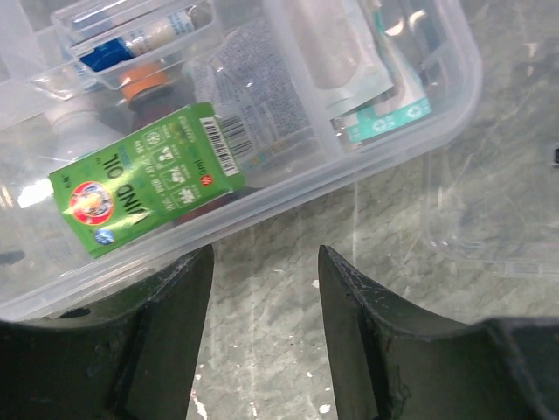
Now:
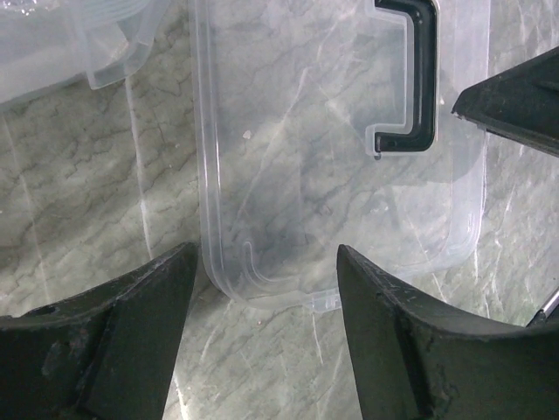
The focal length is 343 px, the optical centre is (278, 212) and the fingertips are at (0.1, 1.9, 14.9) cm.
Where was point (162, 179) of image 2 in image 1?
[367, 220]
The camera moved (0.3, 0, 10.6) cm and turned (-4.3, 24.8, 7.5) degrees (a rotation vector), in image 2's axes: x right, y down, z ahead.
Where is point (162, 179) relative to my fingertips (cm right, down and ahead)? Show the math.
Same point in image 1: (367, 220)
Lens distortion: small
Corrected for the turn = (367, 220) rotated by (4.3, -24.8, -7.5) degrees = (215, 192)
Parallax in x = 215 - 162 = 53 px
Pixels from centre = 215 - 278 = -63 px
Depth = (focal length · move right - pixels from centre · move ahead) / parallax = (343 · 0.3 - (-63) · 10.6) / 53 = (102.9 - (-667.8)) / 53 = 770.7 / 53 = 14.5 cm
Right of the camera = (x - centre x) · depth / focal length = (162 - 278) · 14.5 / 343 = -4.9 cm
Down from the camera = (y - centre y) · depth / focal length = (179 - 212) · 14.5 / 343 = -1.4 cm
Offset = (right, down, depth) - fingertips = (-4.9, -1.4, 14.5) - (0.1, 1.9, 14.9) = (-5.0, -3.3, -0.4) cm
Would the fingertips close on that exact spot? no
